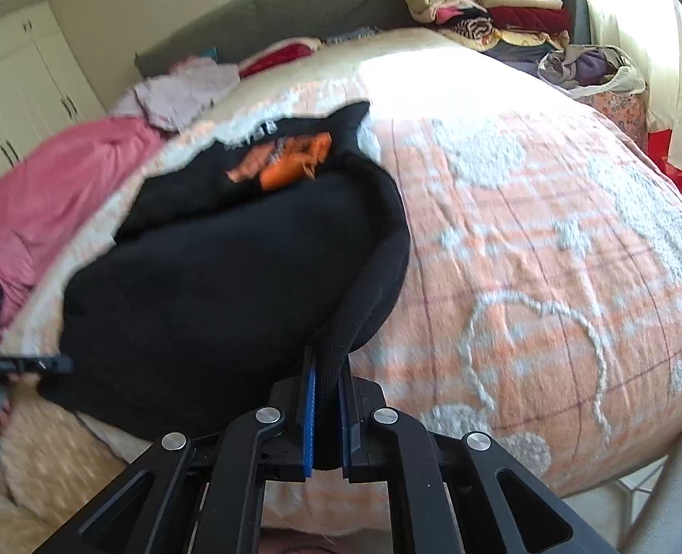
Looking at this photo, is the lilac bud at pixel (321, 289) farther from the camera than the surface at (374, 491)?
No lilac bud visible

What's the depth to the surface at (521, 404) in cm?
12.1 cm

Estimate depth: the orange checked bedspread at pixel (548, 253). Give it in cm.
16.4 cm

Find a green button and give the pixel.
Green button not visible

